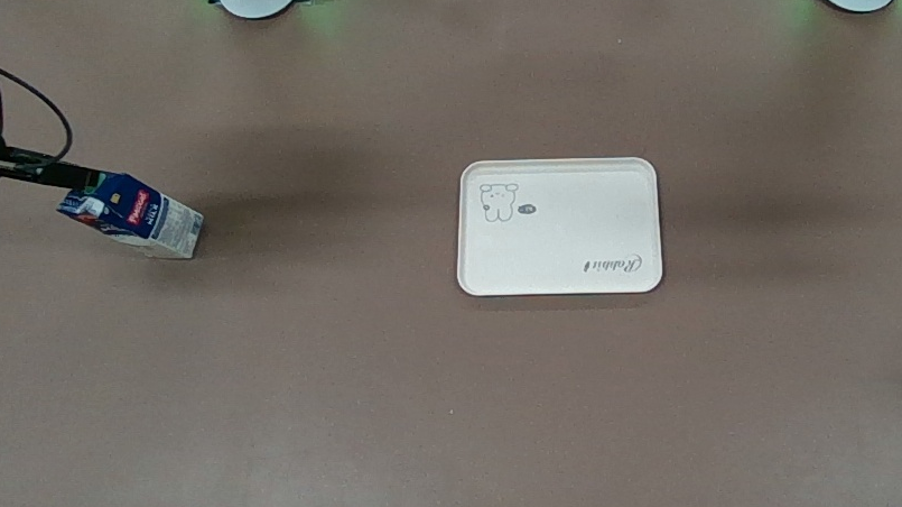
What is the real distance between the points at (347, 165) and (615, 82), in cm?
45.8
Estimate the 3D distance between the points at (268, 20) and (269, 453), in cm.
73.1
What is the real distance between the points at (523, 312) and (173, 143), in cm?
64.3
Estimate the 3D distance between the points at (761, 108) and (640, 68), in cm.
20.9
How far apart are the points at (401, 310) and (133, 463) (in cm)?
41.9
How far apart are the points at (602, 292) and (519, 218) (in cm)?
17.3
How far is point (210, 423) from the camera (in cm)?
104.6
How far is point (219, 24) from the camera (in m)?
1.286
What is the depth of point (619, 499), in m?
0.999
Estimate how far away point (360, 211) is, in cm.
115.9
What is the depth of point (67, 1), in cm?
130.3
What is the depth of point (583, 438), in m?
1.026
